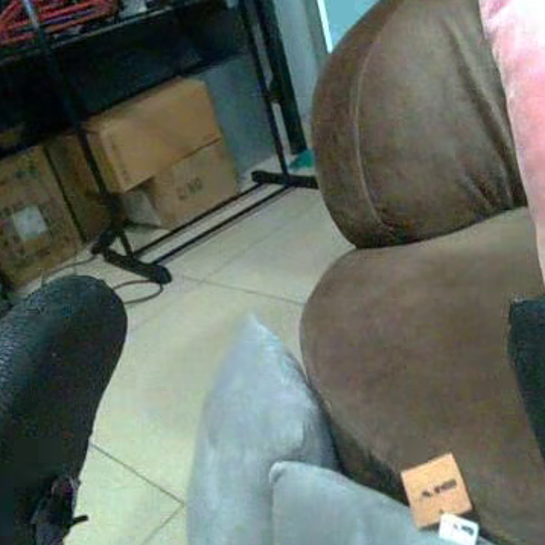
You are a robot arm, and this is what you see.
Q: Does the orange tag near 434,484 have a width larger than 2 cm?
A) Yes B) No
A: A
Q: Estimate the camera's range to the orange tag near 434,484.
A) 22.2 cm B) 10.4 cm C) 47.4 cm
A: C
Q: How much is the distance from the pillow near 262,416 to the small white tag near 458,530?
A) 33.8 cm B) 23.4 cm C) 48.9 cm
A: B
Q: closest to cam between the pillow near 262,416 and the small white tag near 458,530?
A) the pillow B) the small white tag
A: B
